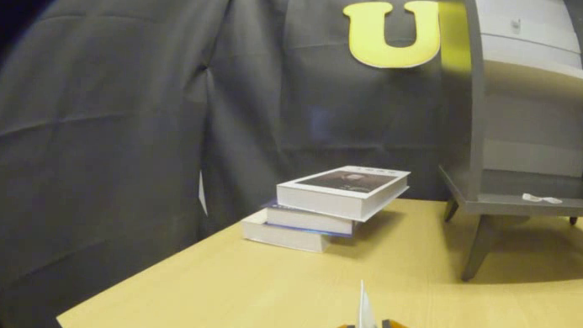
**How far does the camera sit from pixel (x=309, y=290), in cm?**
33.2 cm

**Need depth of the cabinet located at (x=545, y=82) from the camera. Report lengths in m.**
0.250 m

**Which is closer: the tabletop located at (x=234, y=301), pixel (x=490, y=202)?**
Pixel (x=490, y=202)

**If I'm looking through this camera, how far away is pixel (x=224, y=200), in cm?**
99.9 cm

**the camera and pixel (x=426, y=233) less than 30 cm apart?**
No

